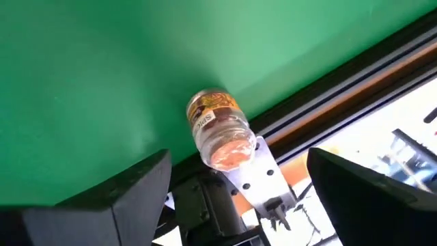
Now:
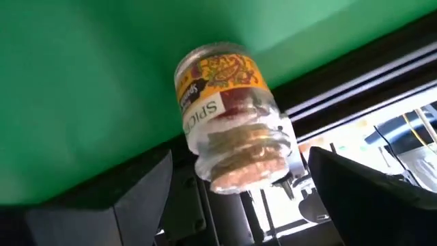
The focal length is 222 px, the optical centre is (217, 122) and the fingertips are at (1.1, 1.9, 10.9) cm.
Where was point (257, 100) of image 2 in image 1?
[234, 114]
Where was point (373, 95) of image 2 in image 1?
[330, 117]
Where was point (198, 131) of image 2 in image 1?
[201, 131]
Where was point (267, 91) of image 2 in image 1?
[240, 111]
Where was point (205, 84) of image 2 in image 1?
[205, 107]
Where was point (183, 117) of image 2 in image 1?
[193, 127]
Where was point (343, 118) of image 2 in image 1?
[310, 139]
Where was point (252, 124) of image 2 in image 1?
[231, 124]
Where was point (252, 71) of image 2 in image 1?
[230, 100]
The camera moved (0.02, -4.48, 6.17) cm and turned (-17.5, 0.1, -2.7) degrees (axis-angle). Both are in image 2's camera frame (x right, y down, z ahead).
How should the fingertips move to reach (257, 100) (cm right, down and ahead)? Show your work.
Same point in image 1: (234, 114)
Lens distortion: small
Without the rotation = (234, 114) rotated by (17.5, -0.1, 2.7) degrees = (237, 44)
Shift in y = 44 - 100 = -56 px
Pixels from centre = 44 - 122 = -78 px
Depth = (focal length · move down - pixels from centre · move ahead) / shift = (222 · (-4.48) - (-78) · 6.17) / (-56) = (-994.56 - (-481.26)) / (-56) = -513.3 / (-56) = 9.2 cm
Right of the camera = (x - centre x) · depth / focal length = (257 - 217) · 9.2 / 222 = 1.7 cm
Down from the camera = (y - centre y) · depth / focal length = (100 - 122) · 9.2 / 222 = -0.9 cm
Offset = (right, down, depth) - fingertips = (1.7, -0.9, 9.2) - (1.1, 1.9, 10.9) = (0.6, -2.8, -1.7) cm
Between the fingers? no
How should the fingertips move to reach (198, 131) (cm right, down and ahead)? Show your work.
Same point in image 1: (201, 131)
Lens distortion: small
Without the rotation = (201, 131) rotated by (17.5, -0.1, 2.7) degrees = (201, 61)
Shift in y = 61 - 131 = -70 px
Pixels from centre = 61 - 122 = -61 px
Depth = (focal length · move down - pixels from centre · move ahead) / shift = (222 · (-4.48) - (-61) · 6.17) / (-70) = (-994.56 - (-376.37)) / (-70) = -618.19 / (-70) = 8.8 cm
Right of the camera = (x - centre x) · depth / focal length = (198 - 217) · 8.8 / 222 = -0.8 cm
Down from the camera = (y - centre y) · depth / focal length = (131 - 122) · 8.8 / 222 = 0.4 cm
Offset = (right, down, depth) - fingertips = (-0.8, 0.4, 8.8) - (1.1, 1.9, 10.9) = (-1.9, -1.5, -2.1) cm
Between the fingers? no
